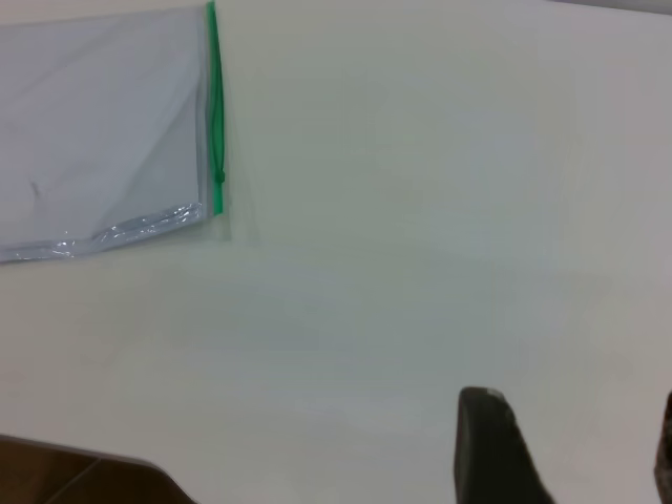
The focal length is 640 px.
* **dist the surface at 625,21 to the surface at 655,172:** 7.8 inches
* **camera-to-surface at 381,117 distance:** 24.1 inches
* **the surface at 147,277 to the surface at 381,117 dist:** 10.4 inches
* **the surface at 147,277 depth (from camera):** 20.8 inches
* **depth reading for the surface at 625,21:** 26.6 inches
